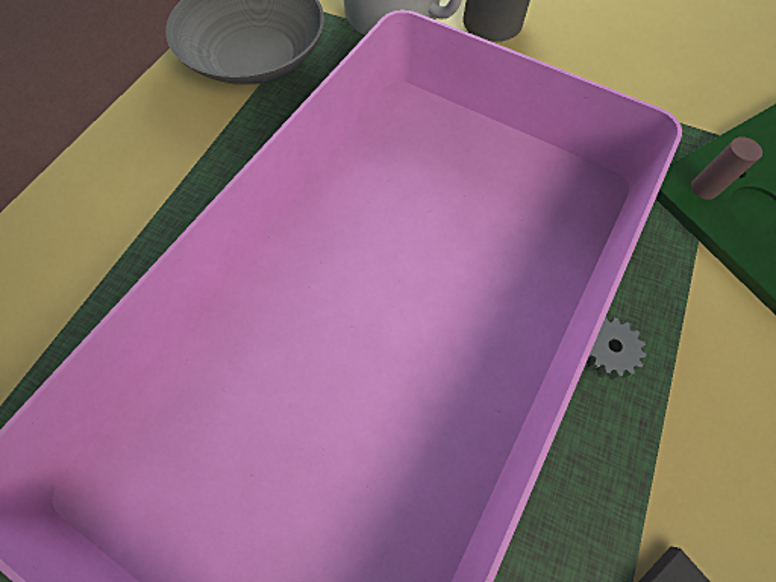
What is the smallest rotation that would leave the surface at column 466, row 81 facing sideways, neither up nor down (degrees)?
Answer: 0
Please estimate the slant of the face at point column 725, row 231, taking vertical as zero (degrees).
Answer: 90
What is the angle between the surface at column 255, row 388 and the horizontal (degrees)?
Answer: 0
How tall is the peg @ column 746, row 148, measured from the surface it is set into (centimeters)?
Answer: 4.3
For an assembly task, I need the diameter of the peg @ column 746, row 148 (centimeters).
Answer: 2.0
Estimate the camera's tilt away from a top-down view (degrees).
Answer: 24
